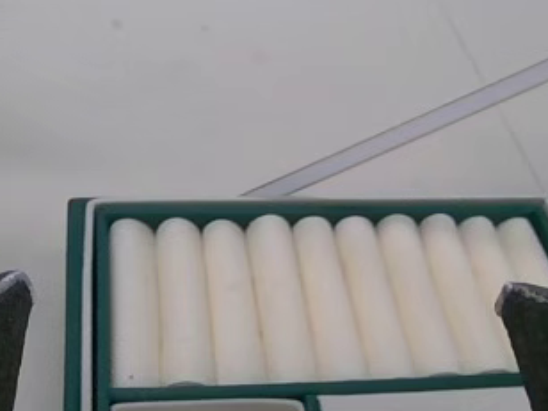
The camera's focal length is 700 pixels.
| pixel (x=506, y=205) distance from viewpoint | 248 mm |
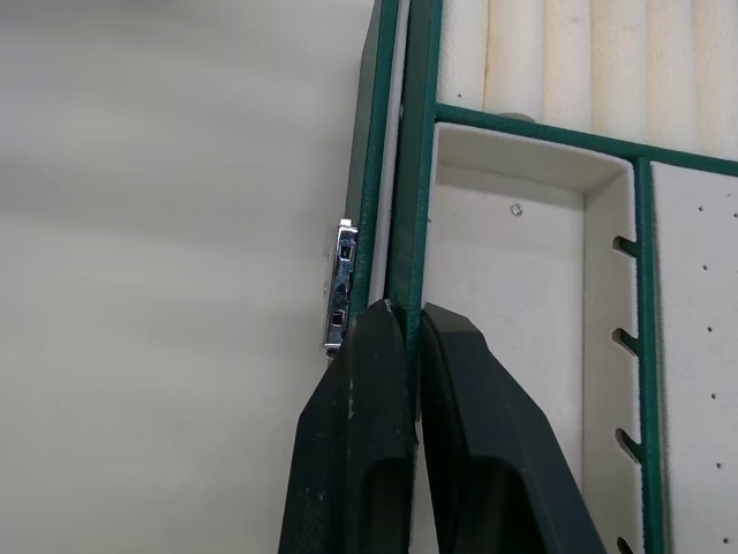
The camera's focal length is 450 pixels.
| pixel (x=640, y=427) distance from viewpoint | 102 mm |
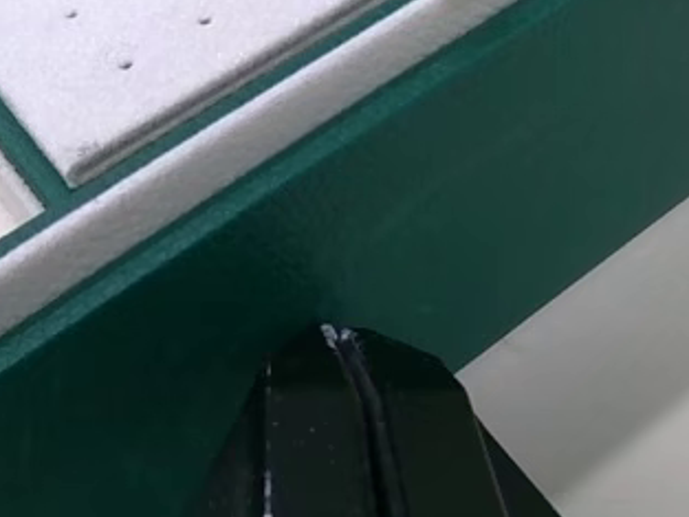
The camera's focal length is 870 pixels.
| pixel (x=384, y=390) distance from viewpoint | 79 mm |
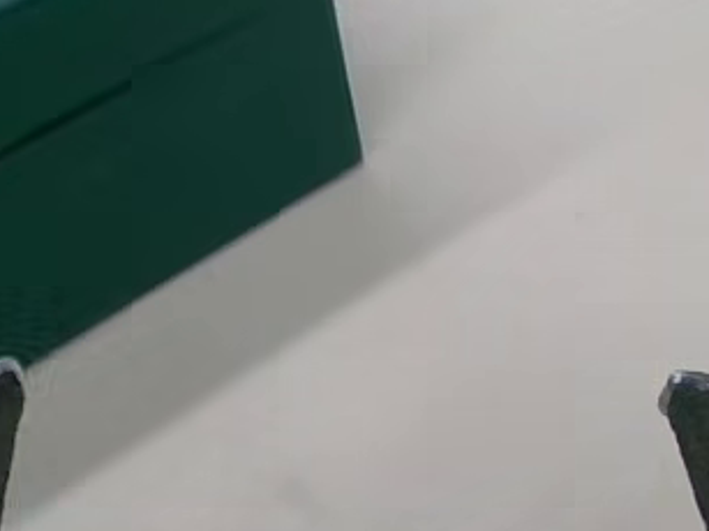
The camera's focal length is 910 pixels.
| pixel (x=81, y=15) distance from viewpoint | 175 mm |
